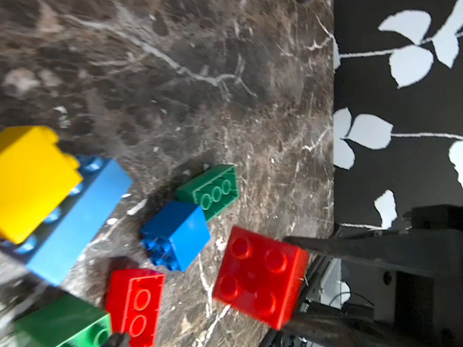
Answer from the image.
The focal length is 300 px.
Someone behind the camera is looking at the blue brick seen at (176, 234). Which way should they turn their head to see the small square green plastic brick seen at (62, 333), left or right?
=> left
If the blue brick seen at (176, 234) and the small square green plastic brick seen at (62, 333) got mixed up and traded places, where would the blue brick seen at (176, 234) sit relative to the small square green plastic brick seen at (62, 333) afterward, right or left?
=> left
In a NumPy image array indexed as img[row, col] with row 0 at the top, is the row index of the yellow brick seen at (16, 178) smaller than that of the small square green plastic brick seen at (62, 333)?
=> yes
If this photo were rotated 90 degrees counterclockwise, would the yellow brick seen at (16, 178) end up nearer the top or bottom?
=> bottom
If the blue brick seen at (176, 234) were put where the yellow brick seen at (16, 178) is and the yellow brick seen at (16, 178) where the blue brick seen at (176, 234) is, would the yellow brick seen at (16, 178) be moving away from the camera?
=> yes
